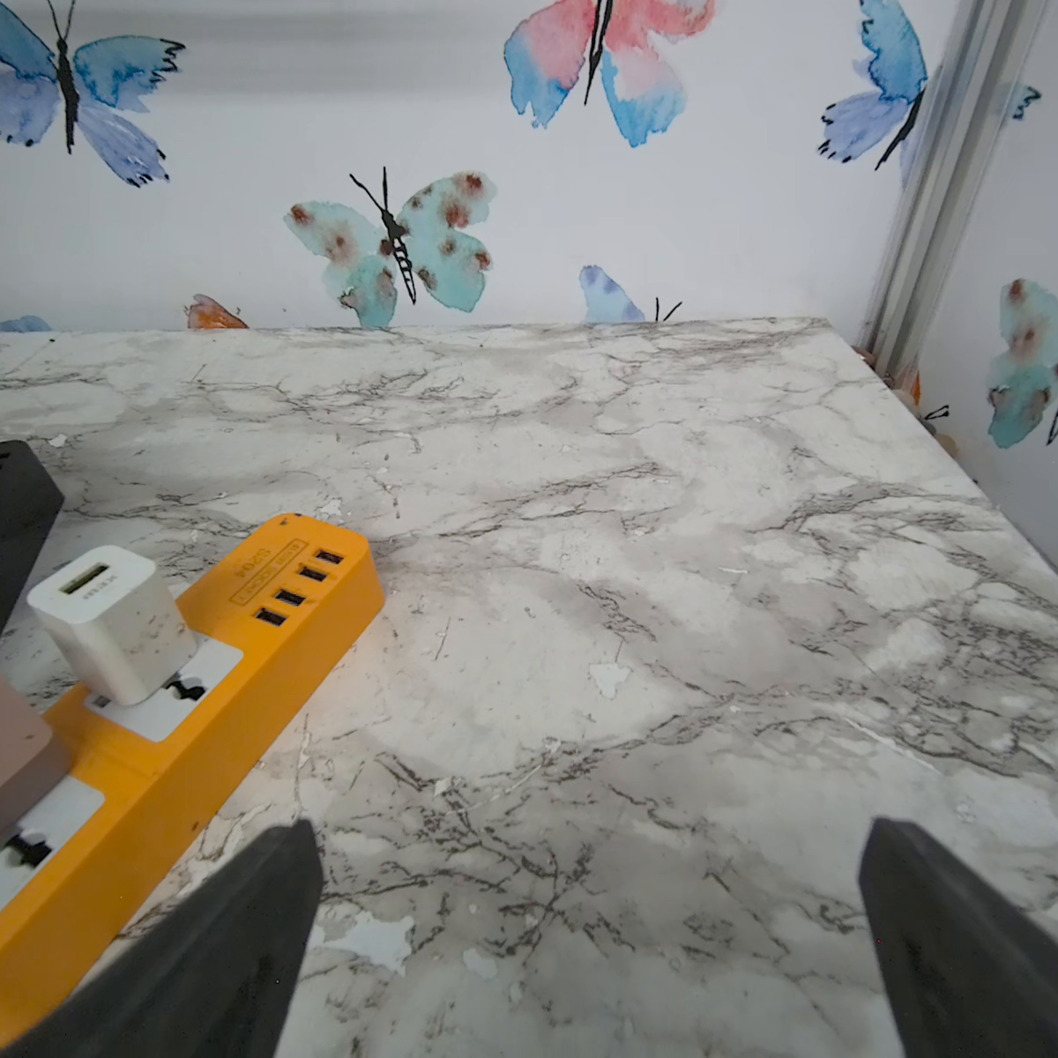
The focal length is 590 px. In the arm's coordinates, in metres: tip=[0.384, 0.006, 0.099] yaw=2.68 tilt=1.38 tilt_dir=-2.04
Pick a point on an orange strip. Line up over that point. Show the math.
Orange strip: at (273, 641)
Spot straight below the gripper: (565, 1042)
Offset right in the picture ≈ -0.102 m
Offset up in the picture ≈ 0.092 m
Picture right, in the arm's axes = (cos(yaw), sin(yaw)) = (cos(2.68), sin(2.68)) = (-0.895, 0.445)
Picture up, in the arm's axes = (-sin(yaw), cos(yaw)) = (-0.445, -0.895)
Move = offset right * picture right + offset up * picture up = -0.102 * (-0.895, 0.445) + 0.092 * (-0.445, -0.895) = (0.050, -0.128) m
New position = tip + move = (0.384, 0.006) + (0.050, -0.128) = (0.434, -0.122) m
Distance to move = sqrt(0.050^2 + (-0.128)^2) = 0.137 m
Already lined up (within 0.02 m)? 0.137 >= 0.02, so no
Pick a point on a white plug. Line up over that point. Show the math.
White plug: at (114, 622)
Spot straight below the gripper: (565, 1042)
Offset right in the picture ≈ -0.130 m
Offset up in the picture ≈ 0.071 m
Picture right, in the arm's axes = (cos(yaw), sin(yaw)) = (cos(2.68), sin(2.68)) = (-0.895, 0.445)
Picture up, in the arm's axes = (-sin(yaw), cos(yaw)) = (-0.445, -0.895)
Move = offset right * picture right + offset up * picture up = -0.130 * (-0.895, 0.445) + 0.071 * (-0.445, -0.895) = (0.085, -0.121) m
New position = tip + move = (0.384, 0.006) + (0.085, -0.121) = (0.469, -0.115) m
Distance to move = sqrt(0.085^2 + (-0.121)^2) = 0.148 m
Already lined up (within 0.02 m)? 0.148 >= 0.02, so no
